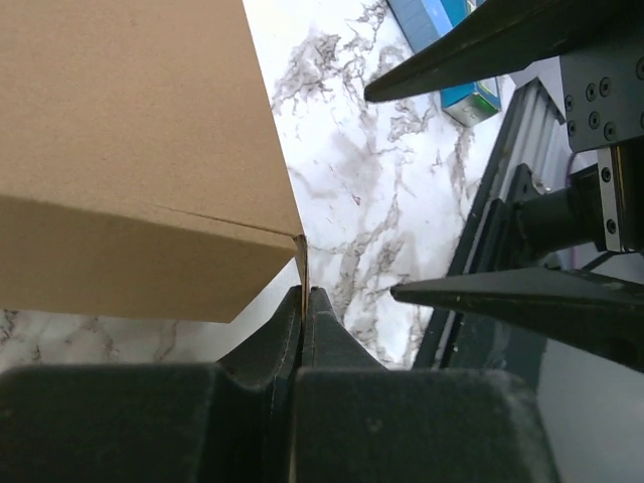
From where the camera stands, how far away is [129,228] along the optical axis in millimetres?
93

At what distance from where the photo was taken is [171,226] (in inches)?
3.78

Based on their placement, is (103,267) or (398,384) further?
(103,267)

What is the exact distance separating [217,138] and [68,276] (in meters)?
0.058

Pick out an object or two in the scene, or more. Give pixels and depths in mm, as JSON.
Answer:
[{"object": "paper box", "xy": [131, 151], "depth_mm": 100}]

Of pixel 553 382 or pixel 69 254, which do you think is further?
pixel 553 382

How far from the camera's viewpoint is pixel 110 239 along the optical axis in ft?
0.309

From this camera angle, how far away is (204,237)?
103mm

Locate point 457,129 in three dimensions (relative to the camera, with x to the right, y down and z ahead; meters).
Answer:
(0.145, -0.128, 0.428)

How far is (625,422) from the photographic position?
489 mm

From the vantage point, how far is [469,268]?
1.212 ft

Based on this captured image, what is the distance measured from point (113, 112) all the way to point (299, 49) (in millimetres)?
235

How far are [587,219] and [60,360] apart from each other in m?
0.437

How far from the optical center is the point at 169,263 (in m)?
0.109

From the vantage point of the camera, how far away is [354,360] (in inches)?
3.18

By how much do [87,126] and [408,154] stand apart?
0.299 m

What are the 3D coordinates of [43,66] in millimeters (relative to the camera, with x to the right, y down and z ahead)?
(-72, -46, 100)

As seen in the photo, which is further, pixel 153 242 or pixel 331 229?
pixel 331 229
